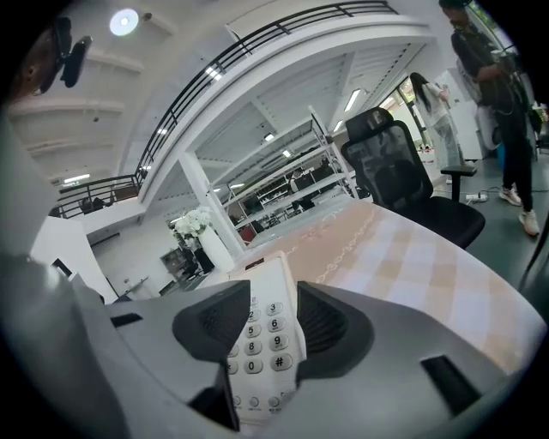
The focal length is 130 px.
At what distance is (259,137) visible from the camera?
10.823ft

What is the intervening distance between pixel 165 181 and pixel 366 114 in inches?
133.95

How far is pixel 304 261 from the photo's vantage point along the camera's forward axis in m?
0.270

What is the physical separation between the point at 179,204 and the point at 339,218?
207.92 inches

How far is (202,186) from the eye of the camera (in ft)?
6.467

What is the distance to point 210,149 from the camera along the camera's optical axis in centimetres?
270.7

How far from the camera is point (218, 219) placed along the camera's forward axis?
203.5 centimetres

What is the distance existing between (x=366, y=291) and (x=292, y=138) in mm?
2196

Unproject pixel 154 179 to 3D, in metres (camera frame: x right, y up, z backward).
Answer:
(-2.693, 0.878, -2.282)

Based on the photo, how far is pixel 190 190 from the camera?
167.80 inches

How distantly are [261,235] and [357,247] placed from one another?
231.9 centimetres

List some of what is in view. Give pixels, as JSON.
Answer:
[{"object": "keypad", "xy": [257, 345]}]

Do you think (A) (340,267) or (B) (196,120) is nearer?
(A) (340,267)

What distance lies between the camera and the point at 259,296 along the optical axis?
0.475 ft

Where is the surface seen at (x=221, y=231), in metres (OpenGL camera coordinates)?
(-0.863, -0.232, -2.086)

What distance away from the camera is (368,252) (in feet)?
0.603

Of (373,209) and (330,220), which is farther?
(330,220)

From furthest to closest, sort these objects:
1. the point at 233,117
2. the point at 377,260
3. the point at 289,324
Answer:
the point at 233,117, the point at 377,260, the point at 289,324
